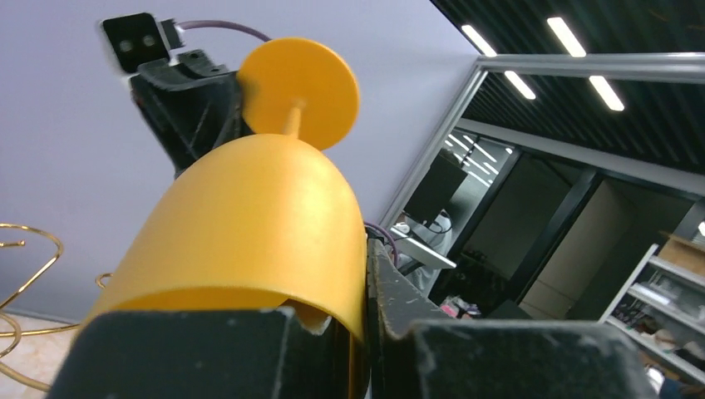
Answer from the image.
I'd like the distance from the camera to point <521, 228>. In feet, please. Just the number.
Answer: 14.2
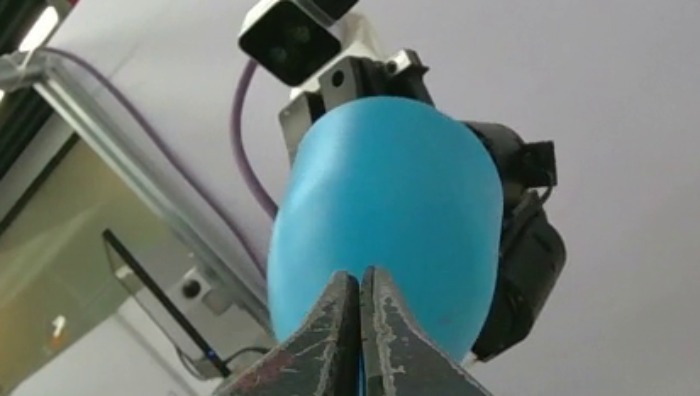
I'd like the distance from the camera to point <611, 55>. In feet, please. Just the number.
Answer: 2.4
